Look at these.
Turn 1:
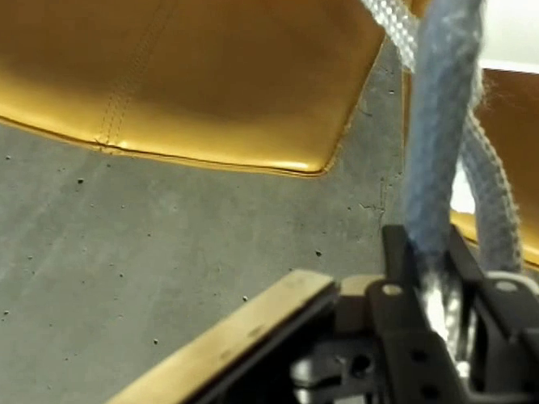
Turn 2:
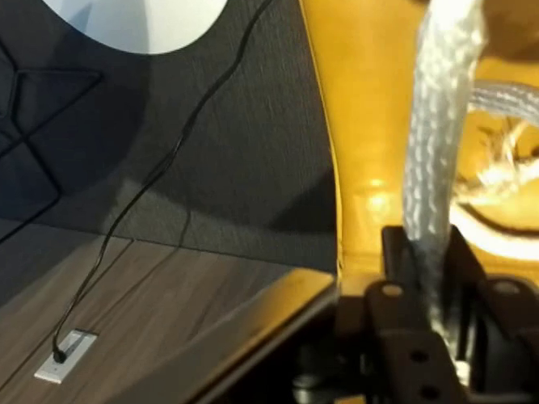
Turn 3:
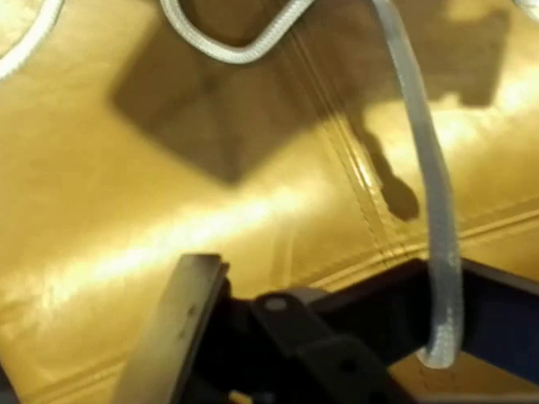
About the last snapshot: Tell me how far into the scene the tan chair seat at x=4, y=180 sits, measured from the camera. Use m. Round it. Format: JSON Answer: {"estimate_m": 0.28}
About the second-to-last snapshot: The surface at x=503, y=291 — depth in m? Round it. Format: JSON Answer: {"estimate_m": 0.13}
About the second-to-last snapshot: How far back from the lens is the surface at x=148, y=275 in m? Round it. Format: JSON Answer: {"estimate_m": 1.72}
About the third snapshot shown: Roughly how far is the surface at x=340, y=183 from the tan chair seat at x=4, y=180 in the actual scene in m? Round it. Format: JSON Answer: {"estimate_m": 0.15}
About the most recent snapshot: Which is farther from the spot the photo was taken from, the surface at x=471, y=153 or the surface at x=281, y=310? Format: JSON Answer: {"estimate": "surface at x=471, y=153"}
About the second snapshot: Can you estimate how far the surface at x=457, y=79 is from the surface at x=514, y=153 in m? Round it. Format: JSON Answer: {"estimate_m": 0.23}
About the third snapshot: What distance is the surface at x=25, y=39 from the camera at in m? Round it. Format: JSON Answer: {"estimate_m": 0.25}
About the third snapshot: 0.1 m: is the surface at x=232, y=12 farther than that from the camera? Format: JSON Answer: {"estimate": true}
